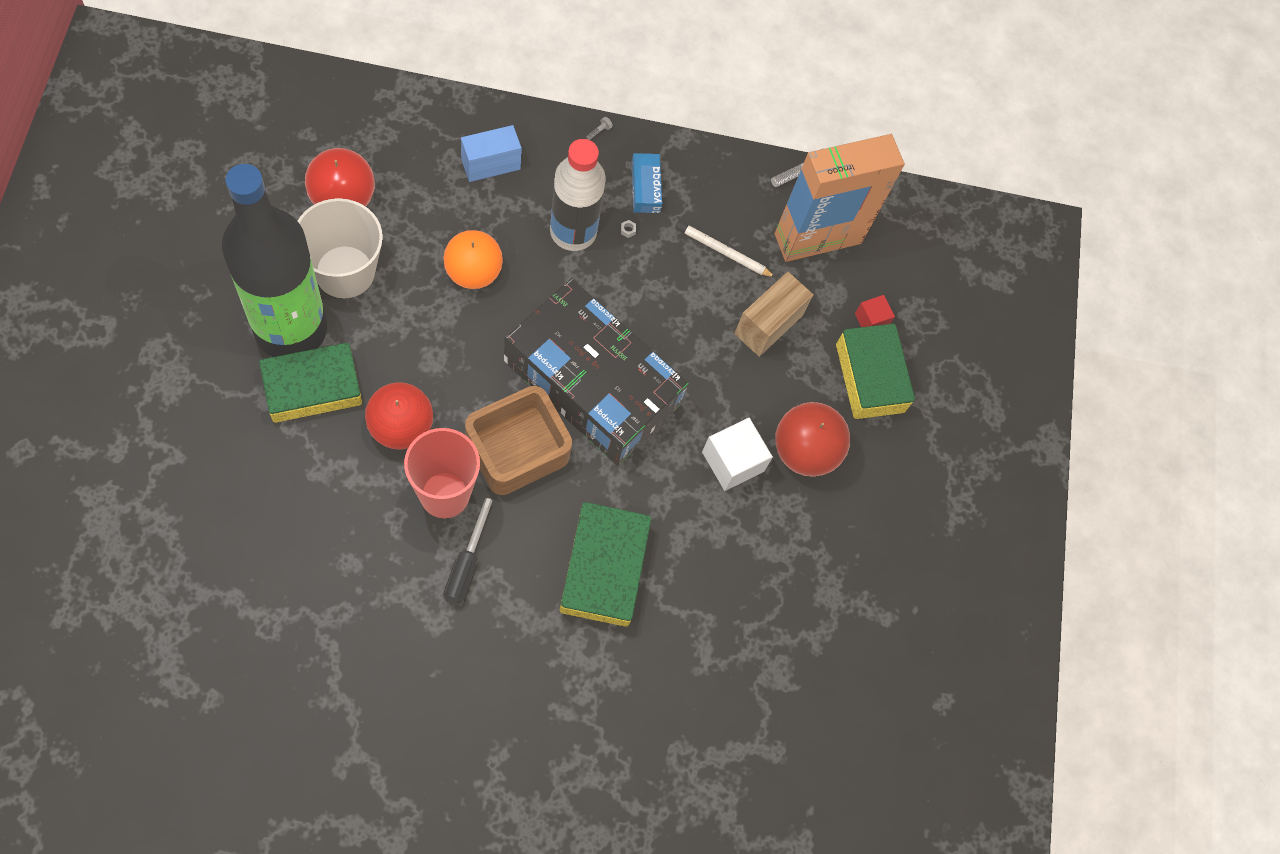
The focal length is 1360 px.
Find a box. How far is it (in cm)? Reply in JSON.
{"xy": [594, 371], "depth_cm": 138.6}
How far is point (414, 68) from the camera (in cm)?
230.1
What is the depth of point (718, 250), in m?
1.51
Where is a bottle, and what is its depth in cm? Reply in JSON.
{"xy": [271, 269], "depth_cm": 124.2}
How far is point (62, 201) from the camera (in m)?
1.46
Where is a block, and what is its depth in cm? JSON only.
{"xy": [874, 312], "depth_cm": 148.4}
